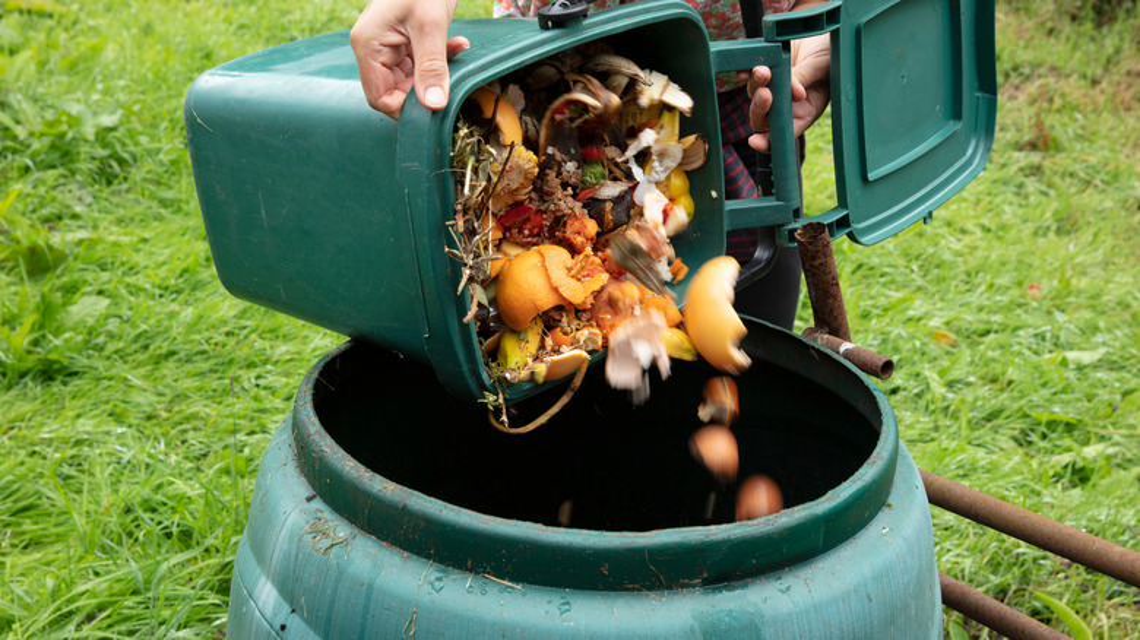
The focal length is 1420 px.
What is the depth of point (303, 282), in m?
1.07
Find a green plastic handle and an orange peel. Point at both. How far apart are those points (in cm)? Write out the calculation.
Green plastic handle: pixel (778, 133), depth ≈ 121.0 cm
Orange peel: pixel (716, 316), depth ≈ 108.5 cm
Gap across the image ≈ 16.9 cm
Depth gap = 121.0 - 108.5 = 12.5 cm
Distance = √(gap across the image² + depth gap²) = √(16.9² + 12.5²) = 21.0 cm
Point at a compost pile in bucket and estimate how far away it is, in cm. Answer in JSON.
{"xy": [575, 215], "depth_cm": 110.7}
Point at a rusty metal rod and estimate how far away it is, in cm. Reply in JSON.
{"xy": [822, 279], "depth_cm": 125.8}
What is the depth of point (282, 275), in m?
1.08
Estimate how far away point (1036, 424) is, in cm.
178.0
